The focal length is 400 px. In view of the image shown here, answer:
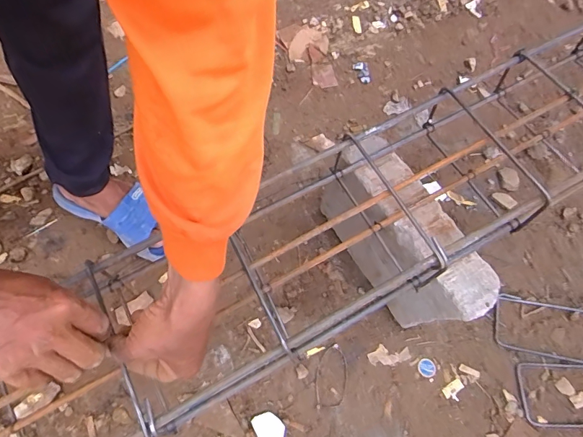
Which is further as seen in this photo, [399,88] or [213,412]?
[399,88]

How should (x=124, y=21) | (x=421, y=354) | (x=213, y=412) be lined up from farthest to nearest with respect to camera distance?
(x=421, y=354) → (x=213, y=412) → (x=124, y=21)

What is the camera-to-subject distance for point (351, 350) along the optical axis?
64.8cm

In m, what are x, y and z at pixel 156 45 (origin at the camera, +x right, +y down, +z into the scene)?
(-0.072, -0.092, 0.209)

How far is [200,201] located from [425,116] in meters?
0.714

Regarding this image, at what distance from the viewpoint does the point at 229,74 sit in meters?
0.225

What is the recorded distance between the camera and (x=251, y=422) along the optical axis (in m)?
0.593

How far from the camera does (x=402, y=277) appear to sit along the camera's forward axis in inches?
16.72

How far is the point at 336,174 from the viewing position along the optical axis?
1.849 ft

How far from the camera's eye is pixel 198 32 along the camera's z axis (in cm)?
20.9

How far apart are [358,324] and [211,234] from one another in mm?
461

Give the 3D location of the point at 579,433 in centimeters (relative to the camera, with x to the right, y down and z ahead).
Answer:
(42.5, 31.8, 62.1)

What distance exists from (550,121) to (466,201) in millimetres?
318

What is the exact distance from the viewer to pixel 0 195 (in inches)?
28.49

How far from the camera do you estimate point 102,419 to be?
23.04 inches

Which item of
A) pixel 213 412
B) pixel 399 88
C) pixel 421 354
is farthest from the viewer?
pixel 399 88

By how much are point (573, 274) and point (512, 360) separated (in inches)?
8.31

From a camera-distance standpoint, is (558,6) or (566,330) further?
(558,6)

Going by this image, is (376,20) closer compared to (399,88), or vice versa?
(399,88)

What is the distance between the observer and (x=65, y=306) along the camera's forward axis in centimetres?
30.3

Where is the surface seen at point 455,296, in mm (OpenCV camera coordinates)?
(199, 94, 501)

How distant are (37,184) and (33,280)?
0.525 metres

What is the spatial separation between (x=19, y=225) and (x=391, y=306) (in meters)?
0.672
